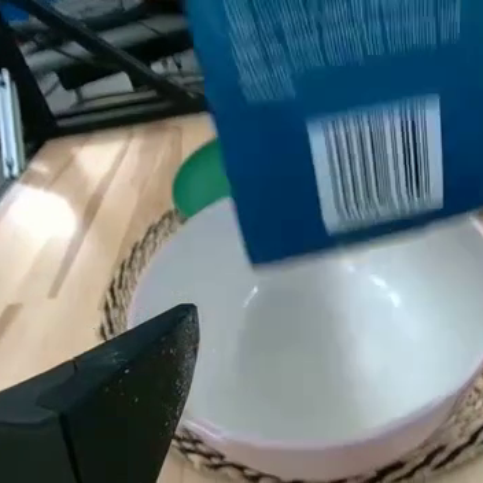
How much more must the gripper move forward for its fingers to be level with the white bowl located at <331, 342>, in centimetres? A rough figure will do. Format: JSON
Answer:
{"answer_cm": 14}
